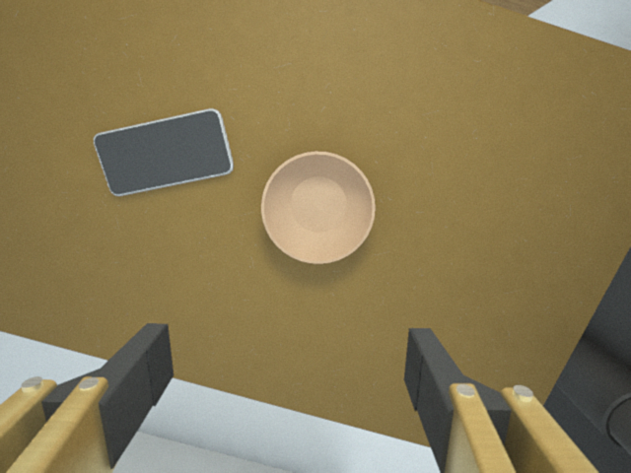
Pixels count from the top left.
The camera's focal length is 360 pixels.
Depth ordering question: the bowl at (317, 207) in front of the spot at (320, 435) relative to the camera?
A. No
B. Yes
B

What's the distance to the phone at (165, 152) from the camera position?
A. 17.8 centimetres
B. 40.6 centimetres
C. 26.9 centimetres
B

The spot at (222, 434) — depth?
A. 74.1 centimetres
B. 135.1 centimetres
B

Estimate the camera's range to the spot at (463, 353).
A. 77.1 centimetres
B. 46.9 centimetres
B

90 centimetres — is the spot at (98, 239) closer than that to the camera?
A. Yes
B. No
A

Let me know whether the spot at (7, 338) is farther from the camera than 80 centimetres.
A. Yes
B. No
A

